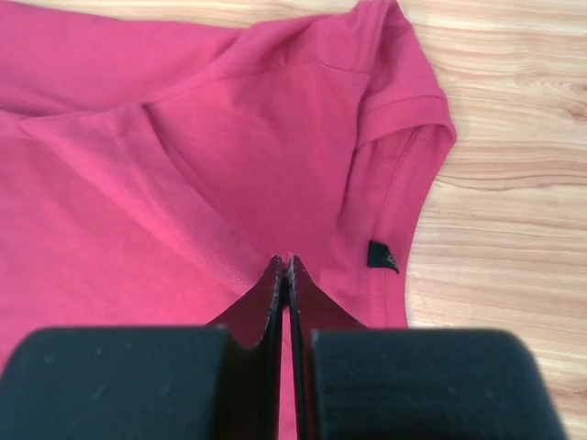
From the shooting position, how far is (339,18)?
0.20m

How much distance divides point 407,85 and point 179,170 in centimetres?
14.3

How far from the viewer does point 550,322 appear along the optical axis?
8.20 inches

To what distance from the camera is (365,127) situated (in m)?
0.20

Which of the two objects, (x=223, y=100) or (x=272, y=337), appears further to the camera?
(x=223, y=100)

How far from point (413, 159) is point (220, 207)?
120 millimetres

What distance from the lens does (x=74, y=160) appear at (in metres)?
0.22

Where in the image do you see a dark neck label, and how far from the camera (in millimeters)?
(382, 257), 213 millimeters

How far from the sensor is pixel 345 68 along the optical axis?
0.643 ft

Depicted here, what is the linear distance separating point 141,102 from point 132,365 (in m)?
0.22

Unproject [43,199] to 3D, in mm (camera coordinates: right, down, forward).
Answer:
(-171, -13, 244)

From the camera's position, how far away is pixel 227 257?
219 millimetres

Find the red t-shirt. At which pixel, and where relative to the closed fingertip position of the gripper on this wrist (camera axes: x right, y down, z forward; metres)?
[183,165], offset (-0.065, -0.053, 0.072)

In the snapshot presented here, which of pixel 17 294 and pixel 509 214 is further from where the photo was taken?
pixel 17 294

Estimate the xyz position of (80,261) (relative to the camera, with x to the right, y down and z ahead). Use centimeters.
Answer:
(-14.5, 3.0, 24.4)

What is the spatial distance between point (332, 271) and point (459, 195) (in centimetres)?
8.8

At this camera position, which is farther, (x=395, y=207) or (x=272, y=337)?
(x=395, y=207)

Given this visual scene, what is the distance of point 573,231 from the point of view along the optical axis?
20.3 cm

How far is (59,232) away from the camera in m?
0.24
